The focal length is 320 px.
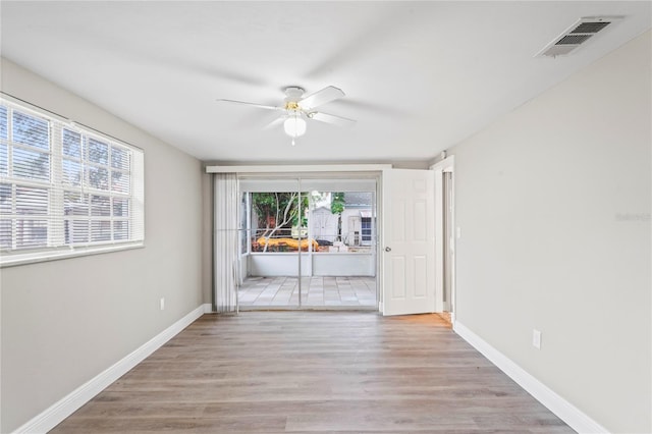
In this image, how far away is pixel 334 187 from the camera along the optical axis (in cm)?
521

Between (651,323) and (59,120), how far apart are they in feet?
11.9

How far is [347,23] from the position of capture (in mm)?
1465

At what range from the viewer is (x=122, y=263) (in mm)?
2768

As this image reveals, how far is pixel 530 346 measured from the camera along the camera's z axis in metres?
2.46

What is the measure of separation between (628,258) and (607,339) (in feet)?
1.60

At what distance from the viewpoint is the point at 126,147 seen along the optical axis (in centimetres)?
286

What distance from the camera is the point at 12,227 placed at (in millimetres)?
1830

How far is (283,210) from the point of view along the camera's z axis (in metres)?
5.33

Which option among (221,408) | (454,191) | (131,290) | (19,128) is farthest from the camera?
(454,191)

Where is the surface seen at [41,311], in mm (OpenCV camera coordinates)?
(-1744, 577, 1961)

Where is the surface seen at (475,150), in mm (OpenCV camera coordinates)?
(1546, -691, 3316)

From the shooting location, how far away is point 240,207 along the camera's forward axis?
15.8 ft

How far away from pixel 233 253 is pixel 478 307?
127 inches

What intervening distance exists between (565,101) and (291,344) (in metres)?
3.14

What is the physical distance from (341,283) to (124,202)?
13.1 feet

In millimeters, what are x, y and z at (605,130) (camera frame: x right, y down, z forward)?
(1584, -488, 1813)

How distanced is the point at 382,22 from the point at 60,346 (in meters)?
2.72

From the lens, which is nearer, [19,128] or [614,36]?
[614,36]

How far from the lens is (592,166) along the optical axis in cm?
190

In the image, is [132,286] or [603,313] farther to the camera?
[132,286]

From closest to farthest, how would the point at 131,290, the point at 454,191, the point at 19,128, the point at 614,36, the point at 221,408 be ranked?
the point at 614,36, the point at 19,128, the point at 221,408, the point at 131,290, the point at 454,191
